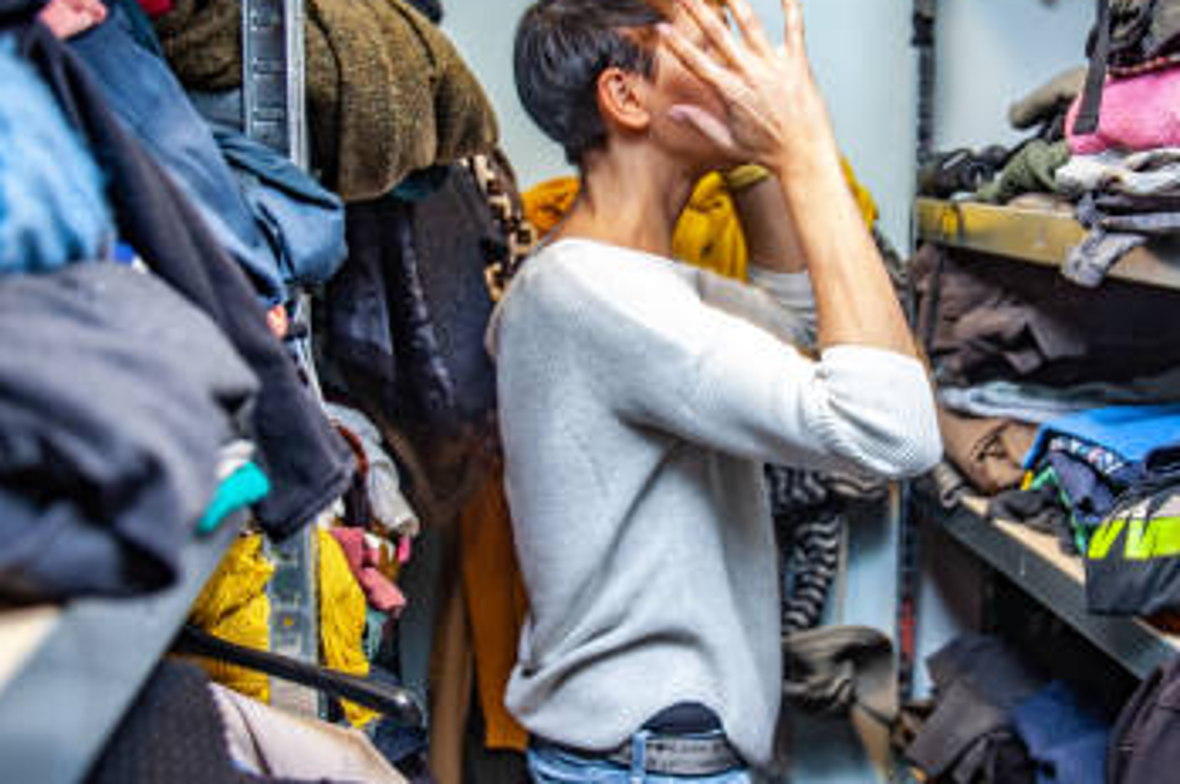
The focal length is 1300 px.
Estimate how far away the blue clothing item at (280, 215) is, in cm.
80.1
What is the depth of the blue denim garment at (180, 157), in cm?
66.9
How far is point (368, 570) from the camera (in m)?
1.206
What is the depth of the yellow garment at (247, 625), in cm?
92.3
